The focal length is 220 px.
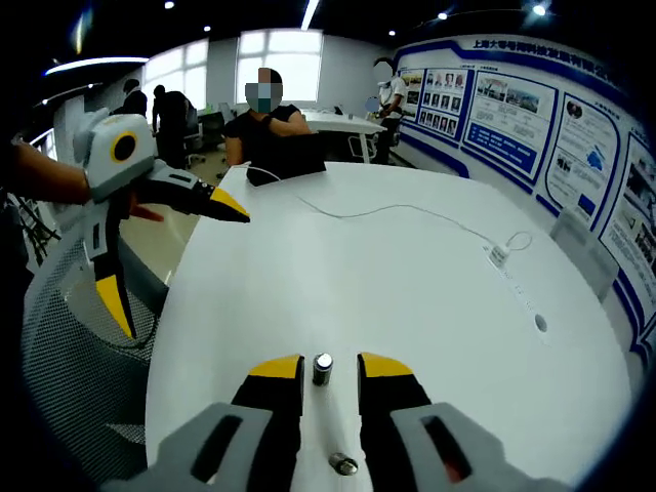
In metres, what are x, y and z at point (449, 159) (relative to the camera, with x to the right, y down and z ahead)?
(1.612, -1.293, 2.442)

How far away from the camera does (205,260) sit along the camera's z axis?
0.292 m

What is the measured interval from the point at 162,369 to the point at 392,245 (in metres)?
0.384

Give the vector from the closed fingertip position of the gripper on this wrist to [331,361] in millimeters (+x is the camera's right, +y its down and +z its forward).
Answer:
(-4, 20, 24)

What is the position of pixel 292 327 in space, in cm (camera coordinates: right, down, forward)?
(-4.4, 8.3, 23.0)

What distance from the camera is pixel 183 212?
0.193 m

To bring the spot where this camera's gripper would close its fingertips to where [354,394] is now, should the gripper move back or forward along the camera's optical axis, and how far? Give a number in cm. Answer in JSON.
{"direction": "forward", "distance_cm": 5.2}

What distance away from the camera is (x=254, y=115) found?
2.765 feet

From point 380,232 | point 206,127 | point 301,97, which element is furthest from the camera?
point 301,97

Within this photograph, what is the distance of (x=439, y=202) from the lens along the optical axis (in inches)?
21.15

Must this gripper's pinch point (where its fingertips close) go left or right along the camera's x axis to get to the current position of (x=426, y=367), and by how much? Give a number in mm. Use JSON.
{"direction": "right", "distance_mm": 102}

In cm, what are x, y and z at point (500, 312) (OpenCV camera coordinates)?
(27.4, 9.5, 26.2)

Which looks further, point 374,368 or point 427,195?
point 427,195

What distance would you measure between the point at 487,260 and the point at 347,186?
0.381 metres

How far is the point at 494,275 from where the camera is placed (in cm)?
32.8

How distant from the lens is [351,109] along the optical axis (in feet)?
12.089

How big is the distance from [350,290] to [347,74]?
4630 mm

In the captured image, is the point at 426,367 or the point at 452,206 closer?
the point at 426,367

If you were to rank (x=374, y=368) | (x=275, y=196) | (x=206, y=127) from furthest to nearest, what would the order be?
(x=206, y=127) > (x=275, y=196) > (x=374, y=368)

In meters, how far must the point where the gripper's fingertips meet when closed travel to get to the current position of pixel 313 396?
0.090

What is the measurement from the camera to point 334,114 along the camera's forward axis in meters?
2.622

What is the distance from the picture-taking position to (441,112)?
7.550ft

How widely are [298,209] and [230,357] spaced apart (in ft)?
1.010

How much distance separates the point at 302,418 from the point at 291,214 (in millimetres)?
344

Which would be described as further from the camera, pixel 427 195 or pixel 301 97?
pixel 301 97

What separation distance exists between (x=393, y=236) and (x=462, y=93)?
289.3cm

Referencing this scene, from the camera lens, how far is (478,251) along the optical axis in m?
0.380
